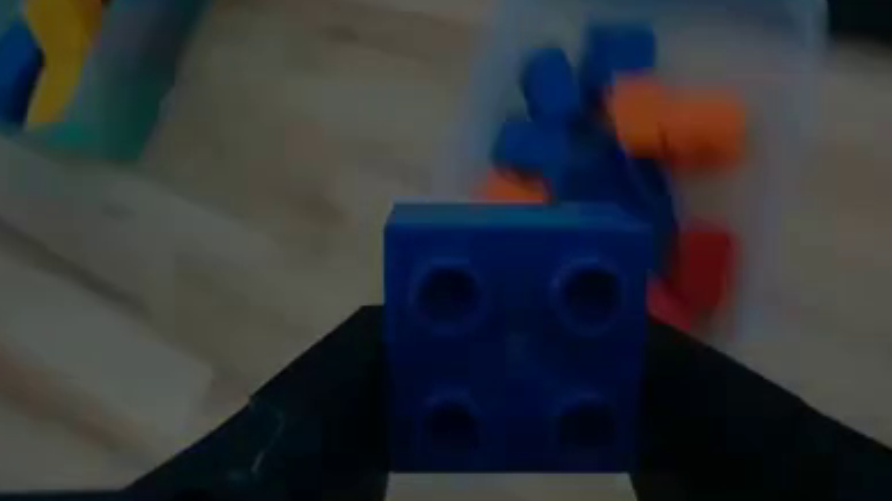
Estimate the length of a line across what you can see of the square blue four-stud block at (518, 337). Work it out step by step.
Actual size ≈ 3.1 cm
Opposite edges: (385, 337), (644, 337)
Size in the image = 644 − 385 = 259 px
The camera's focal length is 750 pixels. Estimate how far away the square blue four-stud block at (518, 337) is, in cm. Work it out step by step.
Distance = focal length × actual size / size in the image = 750 × 3.1 / 259 = 9.0 cm
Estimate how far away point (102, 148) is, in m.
0.40
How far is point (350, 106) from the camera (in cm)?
39.5
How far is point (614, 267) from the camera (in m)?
0.09
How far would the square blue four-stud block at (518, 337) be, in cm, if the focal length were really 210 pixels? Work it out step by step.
Distance = focal length × actual size / size in the image = 210 × 3.1 / 259 = 2.5 cm
